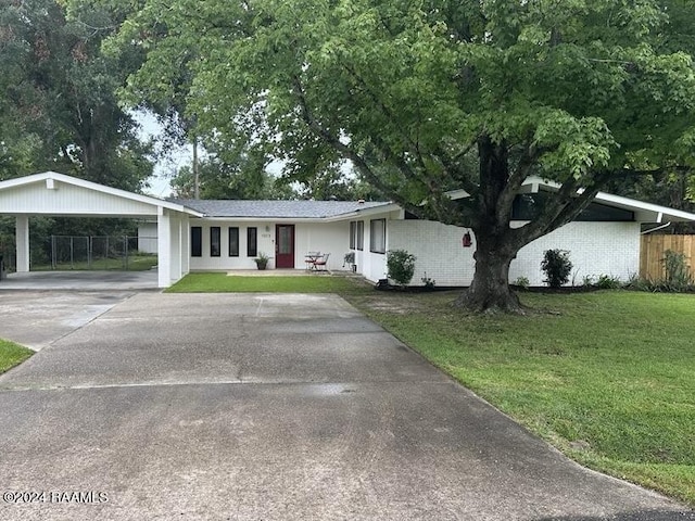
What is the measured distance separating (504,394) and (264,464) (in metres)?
2.87

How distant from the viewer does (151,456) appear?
4.06 metres

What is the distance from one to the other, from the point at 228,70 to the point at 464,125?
3.63m

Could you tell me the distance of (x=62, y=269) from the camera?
23.8m

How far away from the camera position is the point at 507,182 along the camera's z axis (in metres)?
11.7

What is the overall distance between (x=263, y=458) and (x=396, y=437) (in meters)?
1.10

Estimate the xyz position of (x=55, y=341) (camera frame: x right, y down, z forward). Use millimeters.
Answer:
(-4413, 1224, 8500)

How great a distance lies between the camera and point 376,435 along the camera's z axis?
14.9 feet

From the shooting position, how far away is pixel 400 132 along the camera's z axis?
9430 mm

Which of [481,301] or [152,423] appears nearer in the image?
[152,423]

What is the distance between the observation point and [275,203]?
26.6 metres

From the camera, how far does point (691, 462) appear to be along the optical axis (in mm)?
4094

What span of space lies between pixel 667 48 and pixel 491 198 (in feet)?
15.5

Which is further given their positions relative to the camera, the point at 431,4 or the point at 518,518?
the point at 431,4

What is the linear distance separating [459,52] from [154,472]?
675 cm

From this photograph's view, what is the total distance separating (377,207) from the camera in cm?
1698

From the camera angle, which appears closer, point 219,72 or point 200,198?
point 219,72

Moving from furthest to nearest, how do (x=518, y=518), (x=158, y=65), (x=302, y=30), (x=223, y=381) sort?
1. (x=158, y=65)
2. (x=302, y=30)
3. (x=223, y=381)
4. (x=518, y=518)

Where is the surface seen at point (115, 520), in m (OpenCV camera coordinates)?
(-1.29, 1.45, 3.12)

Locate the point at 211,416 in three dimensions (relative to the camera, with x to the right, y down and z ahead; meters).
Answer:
(-1.22, 1.39, 5.02)

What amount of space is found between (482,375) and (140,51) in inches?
861

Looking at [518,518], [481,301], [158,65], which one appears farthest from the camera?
[481,301]

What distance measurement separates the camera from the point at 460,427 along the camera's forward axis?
15.7 ft
